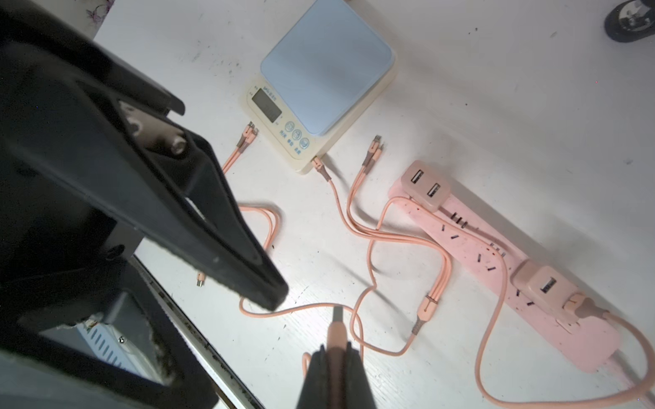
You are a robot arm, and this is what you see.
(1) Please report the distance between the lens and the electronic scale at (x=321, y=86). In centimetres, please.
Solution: 32.9
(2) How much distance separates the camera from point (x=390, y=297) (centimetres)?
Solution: 31.4
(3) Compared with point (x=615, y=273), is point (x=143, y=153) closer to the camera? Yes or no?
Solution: Yes.
